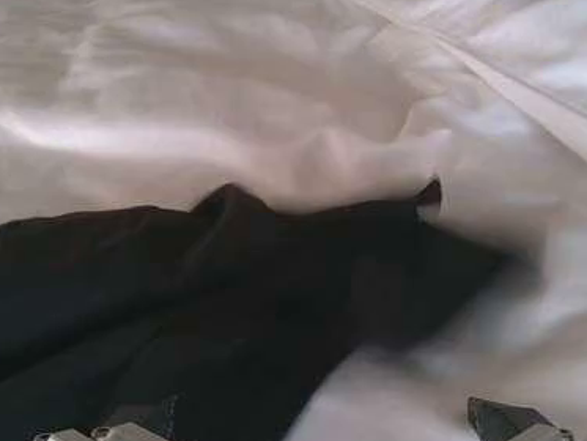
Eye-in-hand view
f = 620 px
Prompt: What depth would a depth sensor at the camera report for pixel (433, 273)?
Response: That's 10.8 in.

Prompt: What's the range from the camera to pixel (420, 440)?
Response: Depth: 8.9 in.

Prompt: Pixel (543, 14) vs pixel (498, 334): is the first one farther from the camera? Answer yes or no.
Response: yes

